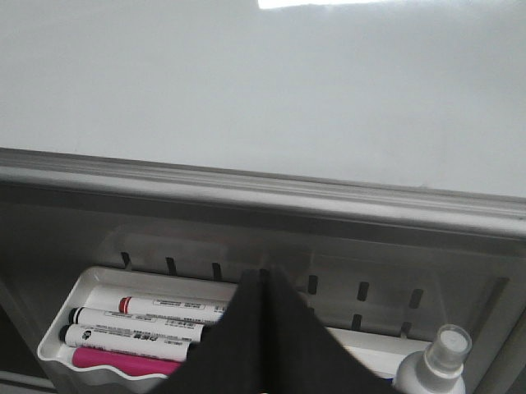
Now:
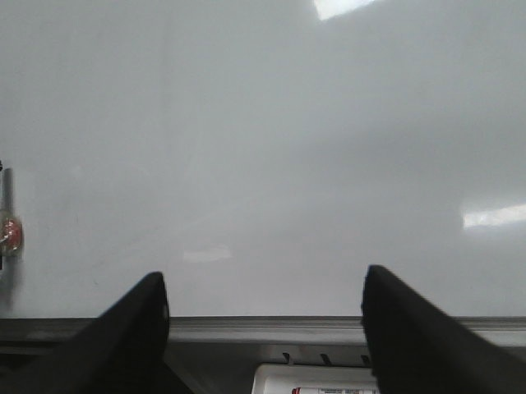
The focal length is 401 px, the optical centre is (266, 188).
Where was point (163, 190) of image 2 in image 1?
out of view
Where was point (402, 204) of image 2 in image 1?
[304, 55]
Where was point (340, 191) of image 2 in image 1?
[237, 27]
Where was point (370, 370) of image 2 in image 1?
[219, 284]
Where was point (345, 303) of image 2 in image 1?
[209, 160]
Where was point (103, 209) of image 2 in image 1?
out of view
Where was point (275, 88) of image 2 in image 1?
out of view
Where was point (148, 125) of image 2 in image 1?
out of view
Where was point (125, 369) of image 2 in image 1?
on the gripper
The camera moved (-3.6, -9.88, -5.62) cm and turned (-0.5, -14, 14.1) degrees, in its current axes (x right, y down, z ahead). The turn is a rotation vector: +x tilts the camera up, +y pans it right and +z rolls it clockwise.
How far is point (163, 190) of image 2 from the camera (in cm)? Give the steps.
Same point in image 1: out of view, so can't triangulate
Depth by eye ≈ 35.1 cm
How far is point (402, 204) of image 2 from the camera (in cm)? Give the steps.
Same point in image 1: (304, 55)
Lens distortion: small
With the camera's turn undone = (304, 55) rotated by (0.5, 14, -14.1) degrees = (370, 27)
Disparity in y = 27 − 204 = -177 px
Pixels from centre = 27 − 188 = -161 px
Depth = (focal length × move down − pixels from centre × move ahead) ÷ disparity = (401 × (-9.88) − (-161) × (-5.62)) ÷ (-177) = (-3961.88 − 904.82) ÷ (-177) = -4866.7 ÷ (-177) = 27.5 cm
